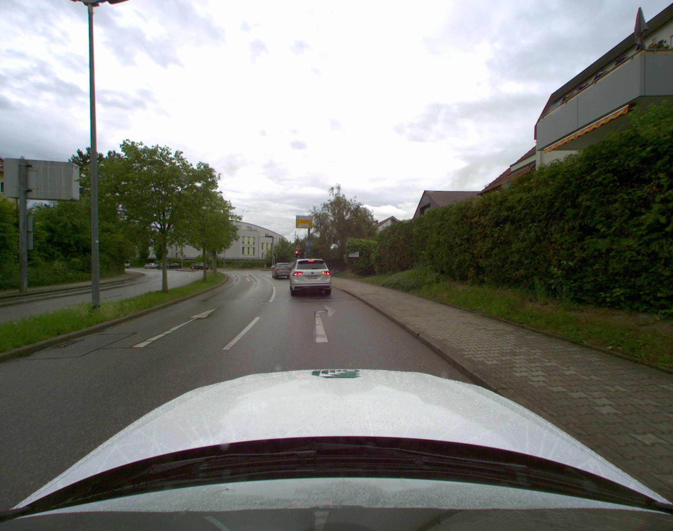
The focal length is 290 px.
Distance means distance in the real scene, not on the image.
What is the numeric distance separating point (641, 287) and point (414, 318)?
3941mm

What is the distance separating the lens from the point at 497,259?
785 cm

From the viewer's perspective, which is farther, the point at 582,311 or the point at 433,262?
the point at 433,262

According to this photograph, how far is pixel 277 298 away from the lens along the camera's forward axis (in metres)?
12.3

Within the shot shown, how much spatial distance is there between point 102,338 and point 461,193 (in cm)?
3893

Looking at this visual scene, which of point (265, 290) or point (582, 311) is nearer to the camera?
point (582, 311)

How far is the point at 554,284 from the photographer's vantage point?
240 inches

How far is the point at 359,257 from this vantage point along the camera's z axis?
2413 centimetres

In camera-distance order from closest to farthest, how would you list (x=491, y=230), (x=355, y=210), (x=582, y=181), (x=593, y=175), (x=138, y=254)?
1. (x=593, y=175)
2. (x=582, y=181)
3. (x=491, y=230)
4. (x=355, y=210)
5. (x=138, y=254)

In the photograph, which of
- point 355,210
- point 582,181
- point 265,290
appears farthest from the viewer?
point 355,210

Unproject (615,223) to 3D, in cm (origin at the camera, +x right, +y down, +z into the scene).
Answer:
(441, -66, 471)

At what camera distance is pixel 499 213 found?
7623 mm

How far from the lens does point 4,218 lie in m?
16.2

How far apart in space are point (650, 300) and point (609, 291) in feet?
1.97

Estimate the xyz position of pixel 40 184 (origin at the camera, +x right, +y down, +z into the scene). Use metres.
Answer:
(-16.11, -4.34, 15.51)

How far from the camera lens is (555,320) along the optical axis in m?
5.47

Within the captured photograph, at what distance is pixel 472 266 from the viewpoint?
9326 mm

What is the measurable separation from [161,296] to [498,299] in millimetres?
11482

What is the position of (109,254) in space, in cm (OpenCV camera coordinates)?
(-2475, -119, 3145)

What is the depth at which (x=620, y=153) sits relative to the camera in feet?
15.3

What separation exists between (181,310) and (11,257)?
50.2 feet

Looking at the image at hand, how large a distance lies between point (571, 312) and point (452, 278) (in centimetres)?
566

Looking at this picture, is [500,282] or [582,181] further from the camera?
[500,282]
